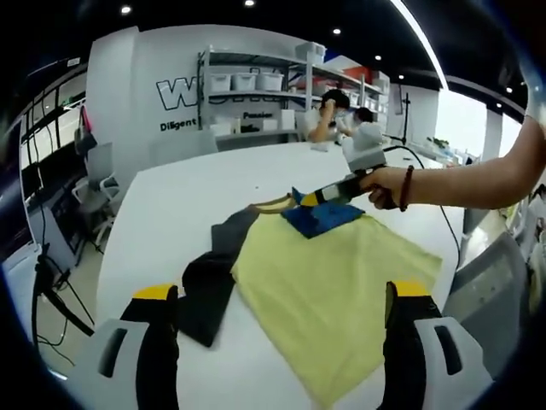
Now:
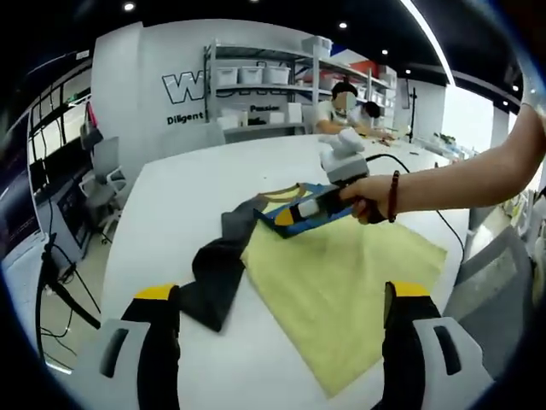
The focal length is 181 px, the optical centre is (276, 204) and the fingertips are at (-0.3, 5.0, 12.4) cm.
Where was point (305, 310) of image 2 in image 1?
[297, 324]
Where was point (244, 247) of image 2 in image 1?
[234, 260]
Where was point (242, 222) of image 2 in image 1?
[233, 234]
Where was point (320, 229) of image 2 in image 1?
[312, 240]
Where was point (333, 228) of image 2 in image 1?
[326, 239]
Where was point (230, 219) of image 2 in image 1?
[220, 232]
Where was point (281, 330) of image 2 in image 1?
[272, 346]
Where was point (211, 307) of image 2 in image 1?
[202, 322]
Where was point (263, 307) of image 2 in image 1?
[253, 323]
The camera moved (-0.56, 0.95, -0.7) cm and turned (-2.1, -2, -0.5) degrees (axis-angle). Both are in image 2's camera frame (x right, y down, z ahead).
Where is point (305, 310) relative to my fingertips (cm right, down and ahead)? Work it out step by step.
Match in image 1: (297, 324)
Lens distortion: too large to triangulate
Depth ≈ 21.0 cm
Right of the camera ≈ 3.9 cm
Down from the camera ≈ 14.1 cm
Offset = (right, down, depth) − fingertips = (3.9, 14.1, 21.0) − (-0.3, 5.0, 12.4) = (4.2, 9.1, 8.6) cm
Would closing now pinch that exact spot? no
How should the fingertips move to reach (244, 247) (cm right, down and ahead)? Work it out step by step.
Match in image 1: (234, 260)
Lens distortion: small
With the camera's turn undone = (234, 260) rotated by (2.1, 2, 0.5) degrees = (241, 252)
Shift in y = 252 − 247 = 5 px, too small to triangulate
Depth ≈ 29.8 cm
Right of the camera ≈ -5.5 cm
Down from the camera ≈ 7.3 cm
Offset = (right, down, depth) − fingertips = (-5.5, 7.3, 29.8) − (-0.3, 5.0, 12.4) = (-5.2, 2.3, 17.4) cm
Would closing now pinch that exact spot? no
